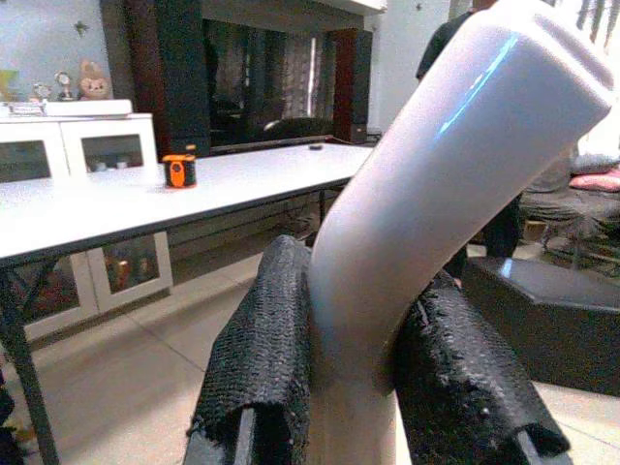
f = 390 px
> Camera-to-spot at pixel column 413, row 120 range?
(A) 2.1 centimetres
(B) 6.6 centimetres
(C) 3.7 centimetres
B
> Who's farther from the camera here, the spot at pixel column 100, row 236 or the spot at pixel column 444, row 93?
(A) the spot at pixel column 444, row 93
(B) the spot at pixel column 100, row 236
B
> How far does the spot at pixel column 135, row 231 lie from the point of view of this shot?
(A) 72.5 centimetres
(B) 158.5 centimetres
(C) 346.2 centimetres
A
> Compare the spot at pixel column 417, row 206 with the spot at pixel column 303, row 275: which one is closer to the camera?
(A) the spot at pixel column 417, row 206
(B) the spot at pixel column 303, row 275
A
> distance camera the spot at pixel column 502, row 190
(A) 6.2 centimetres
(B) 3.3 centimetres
A
